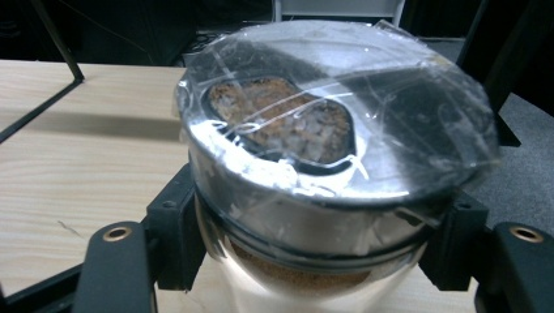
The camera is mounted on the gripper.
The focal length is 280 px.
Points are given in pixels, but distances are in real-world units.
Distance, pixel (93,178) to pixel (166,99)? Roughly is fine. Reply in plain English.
The 3D distance between pixel (93,178) and pixel (166,99) comes to 14 centimetres.

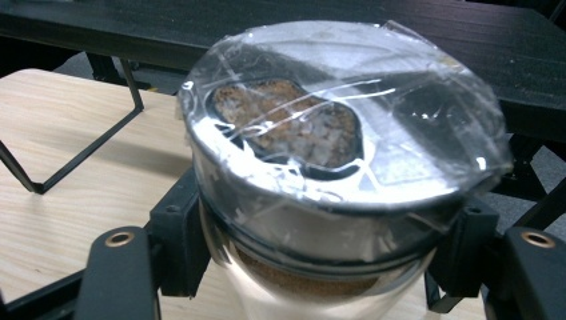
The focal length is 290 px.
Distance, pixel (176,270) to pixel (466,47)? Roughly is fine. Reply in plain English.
The 3D distance between pixel (176,270) and pixel (466,47) comes to 20 centimetres.

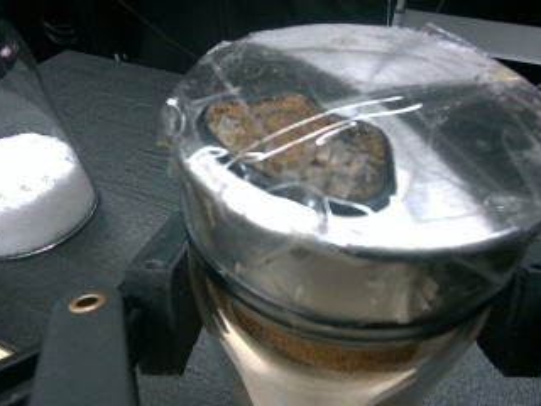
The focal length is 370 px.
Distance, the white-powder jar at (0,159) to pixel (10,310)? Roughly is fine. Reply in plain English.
The 3D distance between the white-powder jar at (0,159) and pixel (10,310) comes to 6 centimetres.

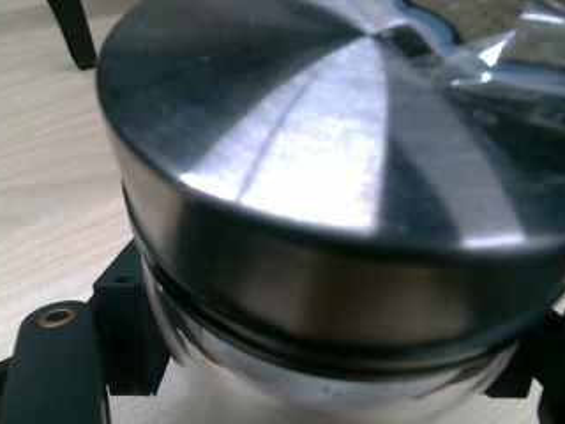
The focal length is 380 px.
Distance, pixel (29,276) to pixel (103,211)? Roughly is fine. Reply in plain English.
The 3D distance between pixel (29,276) and pixel (103,211) comes to 4 centimetres.

